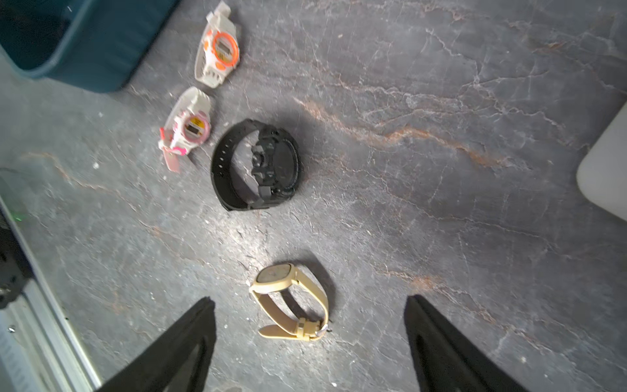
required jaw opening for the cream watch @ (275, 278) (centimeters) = 5.4
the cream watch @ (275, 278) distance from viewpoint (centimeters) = 17.5
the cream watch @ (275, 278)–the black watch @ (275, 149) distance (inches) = 3.7
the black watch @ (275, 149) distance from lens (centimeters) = 16.2
